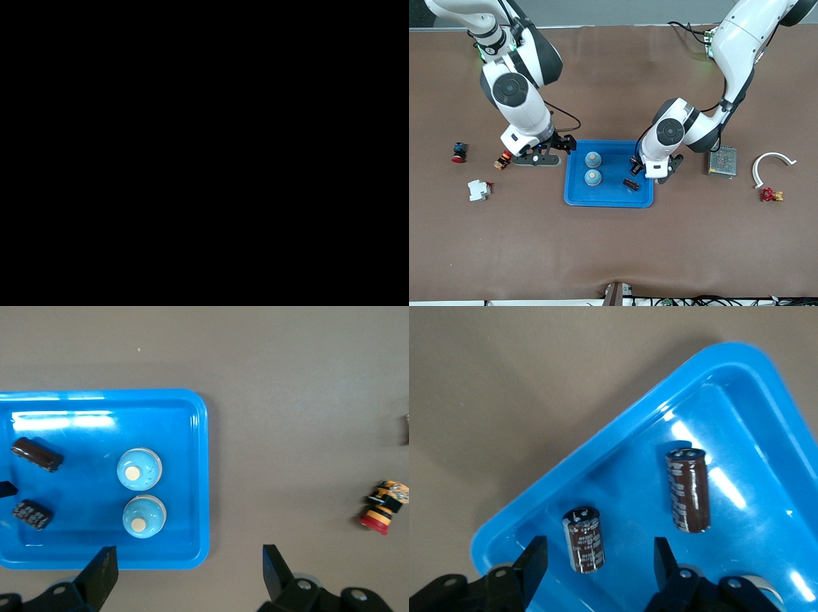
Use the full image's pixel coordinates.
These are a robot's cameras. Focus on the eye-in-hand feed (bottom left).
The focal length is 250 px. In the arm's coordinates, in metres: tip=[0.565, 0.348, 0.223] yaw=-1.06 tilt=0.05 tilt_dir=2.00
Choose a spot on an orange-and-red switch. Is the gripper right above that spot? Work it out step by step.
Orange-and-red switch: at (381, 506)
Where the gripper would land: (203, 486)
Gap right in the picture: about 0.259 m
Gap up in the picture: about -0.031 m
Picture right, in the arm's axes = (cos(yaw), sin(yaw)) = (cos(-1.06), sin(-1.06)) = (0.489, -0.872)
Picture up, in the arm's axes = (-sin(yaw), cos(yaw)) = (0.872, 0.489)
Move = gap right * picture right + gap up * picture up = 0.259 * (0.489, -0.872) + (-0.031) * (0.872, 0.489) = (0.100, -0.241) m
Target = tip + move = (0.565, 0.348) + (0.100, -0.241) = (0.665, 0.107) m
Length of the move = sqrt(0.100^2 + (-0.241)^2) = 0.261 m
Lined up (within 0.02 m)? 0.261 >= 0.02, so no
